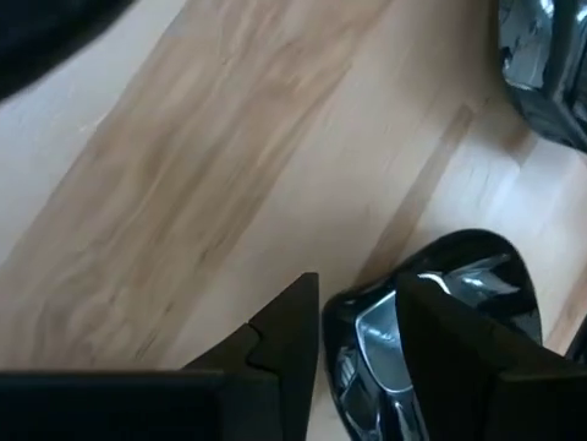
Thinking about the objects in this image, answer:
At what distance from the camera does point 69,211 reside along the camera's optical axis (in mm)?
104

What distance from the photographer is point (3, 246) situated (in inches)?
3.97

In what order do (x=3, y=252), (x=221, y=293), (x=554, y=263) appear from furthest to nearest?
(x=554, y=263), (x=221, y=293), (x=3, y=252)

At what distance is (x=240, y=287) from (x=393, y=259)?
0.188ft

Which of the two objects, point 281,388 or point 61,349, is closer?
point 281,388

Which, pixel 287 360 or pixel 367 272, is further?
pixel 367 272

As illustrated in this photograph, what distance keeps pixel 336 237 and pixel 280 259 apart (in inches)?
0.83

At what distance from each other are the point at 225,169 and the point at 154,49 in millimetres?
35

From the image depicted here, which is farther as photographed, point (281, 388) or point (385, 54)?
point (385, 54)

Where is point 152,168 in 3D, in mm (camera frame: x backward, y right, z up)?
(-109, -38, 14)

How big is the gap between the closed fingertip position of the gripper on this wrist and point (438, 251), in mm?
32

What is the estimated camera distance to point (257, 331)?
7.2 cm

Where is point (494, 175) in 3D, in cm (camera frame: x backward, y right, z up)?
(-15.7, 8.3, 1.8)

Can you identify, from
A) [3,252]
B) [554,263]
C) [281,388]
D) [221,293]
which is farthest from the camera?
[554,263]

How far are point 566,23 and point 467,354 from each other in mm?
121

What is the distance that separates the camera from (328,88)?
4.86 inches

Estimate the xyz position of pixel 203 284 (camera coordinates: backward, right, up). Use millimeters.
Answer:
(-121, -27, -19)

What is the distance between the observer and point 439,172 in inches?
5.73

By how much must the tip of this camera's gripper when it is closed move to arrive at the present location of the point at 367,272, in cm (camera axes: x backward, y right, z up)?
(-3.4, 0.8, 0.1)

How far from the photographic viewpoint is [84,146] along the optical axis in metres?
0.103

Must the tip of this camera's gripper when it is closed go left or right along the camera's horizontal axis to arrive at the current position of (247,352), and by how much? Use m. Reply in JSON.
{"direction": "left", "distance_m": 0.026}

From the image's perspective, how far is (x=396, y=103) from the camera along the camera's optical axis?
133 millimetres

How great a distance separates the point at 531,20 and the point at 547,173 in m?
0.073

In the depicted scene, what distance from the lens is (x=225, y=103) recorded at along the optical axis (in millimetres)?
113

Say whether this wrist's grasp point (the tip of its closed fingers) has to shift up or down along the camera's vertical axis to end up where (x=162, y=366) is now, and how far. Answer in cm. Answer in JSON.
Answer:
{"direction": "down", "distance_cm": 2.3}

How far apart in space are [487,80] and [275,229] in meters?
0.099

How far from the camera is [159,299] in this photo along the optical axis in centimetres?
11.7
